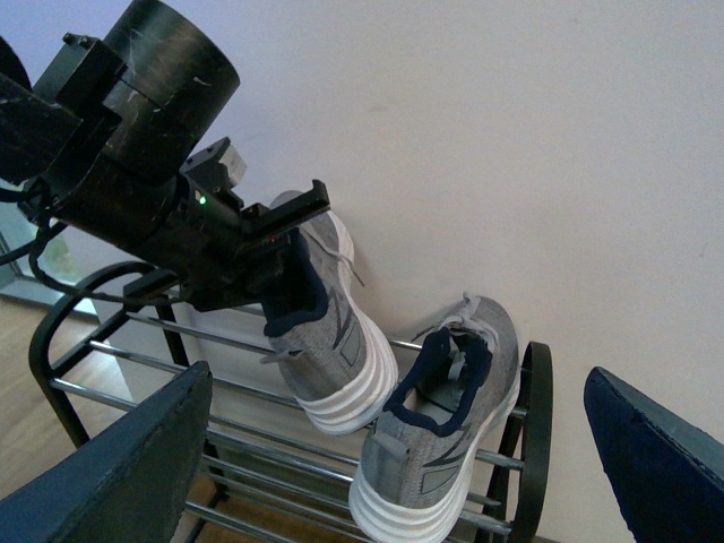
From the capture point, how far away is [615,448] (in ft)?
0.291

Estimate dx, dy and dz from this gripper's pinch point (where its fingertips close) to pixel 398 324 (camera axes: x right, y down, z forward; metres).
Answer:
(0.037, 0.036, 0.461)

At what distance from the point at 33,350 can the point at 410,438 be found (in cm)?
44.1

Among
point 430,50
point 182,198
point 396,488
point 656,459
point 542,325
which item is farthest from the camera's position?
point 542,325

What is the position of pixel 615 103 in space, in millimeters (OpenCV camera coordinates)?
(212, -145, 373)

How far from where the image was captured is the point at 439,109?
1.368 feet

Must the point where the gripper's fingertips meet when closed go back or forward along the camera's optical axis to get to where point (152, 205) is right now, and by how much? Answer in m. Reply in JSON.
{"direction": "forward", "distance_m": 0.127}

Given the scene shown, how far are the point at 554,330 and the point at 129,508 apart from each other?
496 millimetres

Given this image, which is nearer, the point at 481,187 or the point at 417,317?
the point at 481,187

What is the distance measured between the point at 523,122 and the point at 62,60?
34.8 cm

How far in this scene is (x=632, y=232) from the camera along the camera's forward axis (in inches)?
16.60

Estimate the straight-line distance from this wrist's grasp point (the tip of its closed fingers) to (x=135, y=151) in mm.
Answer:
176

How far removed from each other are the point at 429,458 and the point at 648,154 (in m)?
0.316

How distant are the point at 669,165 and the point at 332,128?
0.309m

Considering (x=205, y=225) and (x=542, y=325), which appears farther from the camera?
(x=542, y=325)

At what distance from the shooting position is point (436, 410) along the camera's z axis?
0.362 metres

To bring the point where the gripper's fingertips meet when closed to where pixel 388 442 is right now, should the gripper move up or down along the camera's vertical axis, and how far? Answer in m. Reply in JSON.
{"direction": "down", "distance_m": 0.091}

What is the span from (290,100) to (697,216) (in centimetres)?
39.7

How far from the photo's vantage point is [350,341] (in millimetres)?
322

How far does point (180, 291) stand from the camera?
0.942 ft

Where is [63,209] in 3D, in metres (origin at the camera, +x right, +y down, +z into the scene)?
(-0.137, -0.031, 0.205)

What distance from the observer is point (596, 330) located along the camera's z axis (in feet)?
1.584

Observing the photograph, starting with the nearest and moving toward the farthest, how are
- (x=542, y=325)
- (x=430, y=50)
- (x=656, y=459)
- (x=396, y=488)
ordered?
(x=656, y=459) → (x=396, y=488) → (x=430, y=50) → (x=542, y=325)

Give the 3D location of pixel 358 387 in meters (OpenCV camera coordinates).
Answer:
(-0.003, 0.081, 0.331)

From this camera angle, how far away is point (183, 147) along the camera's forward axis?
223 mm

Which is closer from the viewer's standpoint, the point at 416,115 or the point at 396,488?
the point at 396,488

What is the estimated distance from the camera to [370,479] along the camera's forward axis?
0.322 meters
